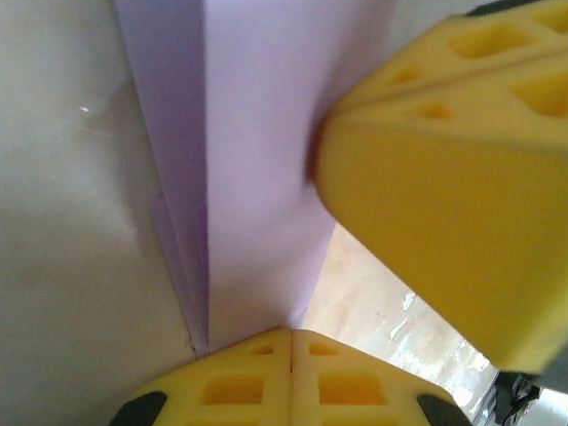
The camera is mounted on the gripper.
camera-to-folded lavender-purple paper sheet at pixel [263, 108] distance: 5.7 centimetres.
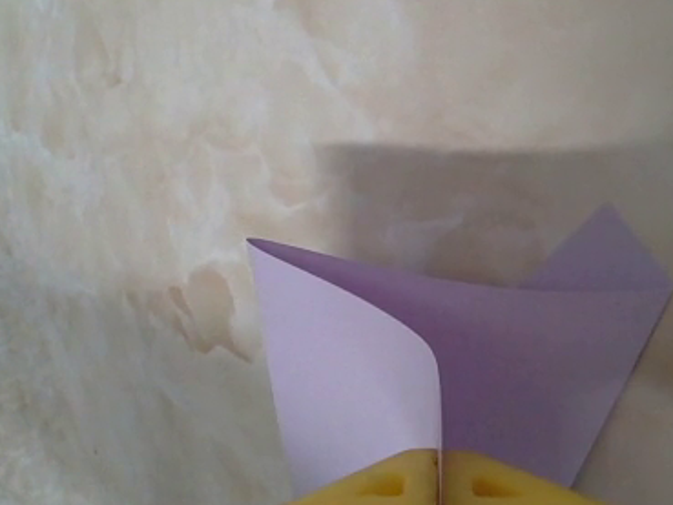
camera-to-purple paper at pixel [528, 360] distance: 11.2 centimetres.
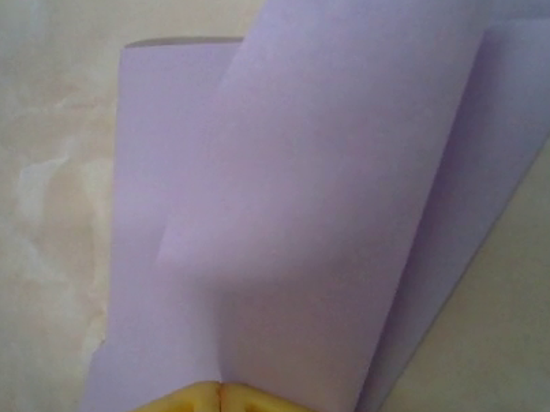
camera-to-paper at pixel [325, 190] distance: 7.8 centimetres.
